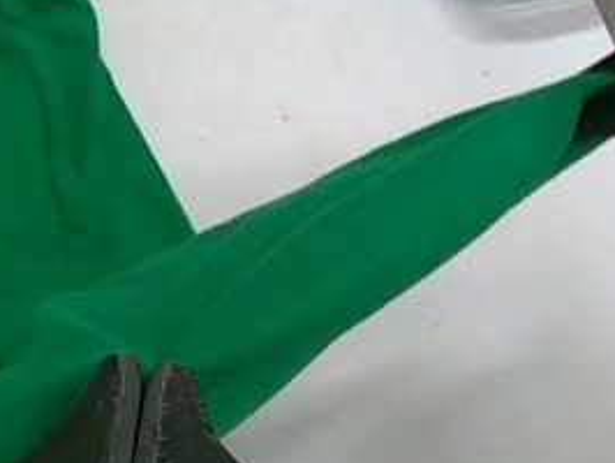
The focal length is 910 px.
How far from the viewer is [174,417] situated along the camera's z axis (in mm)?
111

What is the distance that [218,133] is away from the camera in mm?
478

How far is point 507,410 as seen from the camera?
55.6 cm

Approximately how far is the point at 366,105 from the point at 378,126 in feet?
0.047

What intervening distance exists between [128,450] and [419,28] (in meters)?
0.556

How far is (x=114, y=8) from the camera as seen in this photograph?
1.512ft

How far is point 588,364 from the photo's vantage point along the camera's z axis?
62.4 centimetres

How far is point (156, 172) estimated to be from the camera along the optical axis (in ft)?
1.441

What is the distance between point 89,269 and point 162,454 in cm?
31.0

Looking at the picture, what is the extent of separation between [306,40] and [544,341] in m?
0.244

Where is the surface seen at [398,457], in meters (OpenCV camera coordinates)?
(0.048, 0.120, 0.488)

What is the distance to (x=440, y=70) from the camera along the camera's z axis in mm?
623

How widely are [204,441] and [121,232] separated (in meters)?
0.322

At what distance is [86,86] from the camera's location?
0.429 meters

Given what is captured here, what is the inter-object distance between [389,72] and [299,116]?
0.093 meters

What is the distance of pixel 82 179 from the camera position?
0.411 m

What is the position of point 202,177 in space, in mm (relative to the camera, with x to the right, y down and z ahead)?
(-54, -27, 461)

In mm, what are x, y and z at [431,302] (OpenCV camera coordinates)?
(70, 42, 543)
